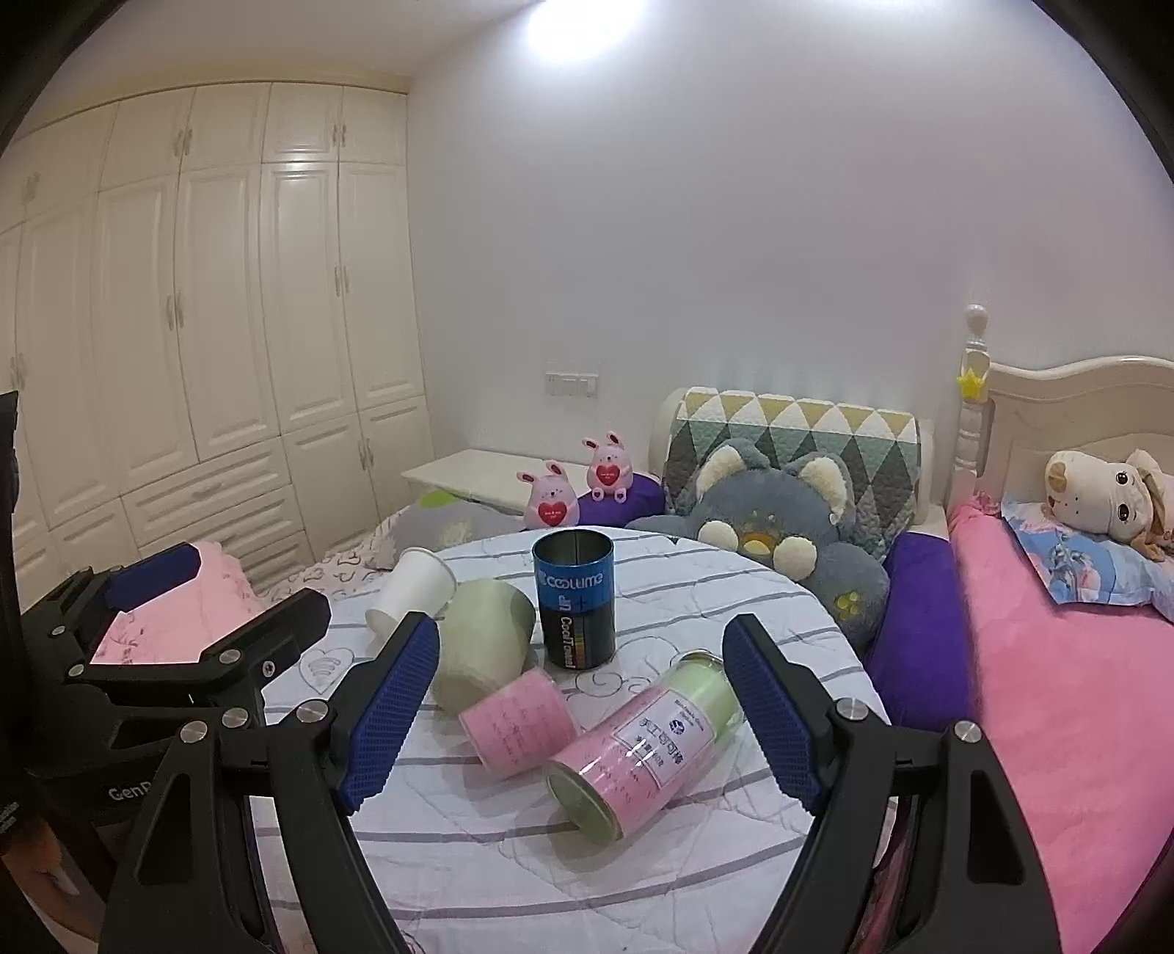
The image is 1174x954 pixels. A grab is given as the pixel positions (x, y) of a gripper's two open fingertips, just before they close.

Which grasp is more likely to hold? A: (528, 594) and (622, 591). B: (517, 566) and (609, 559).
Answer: A

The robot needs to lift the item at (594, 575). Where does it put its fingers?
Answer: [[524, 597], [628, 589]]

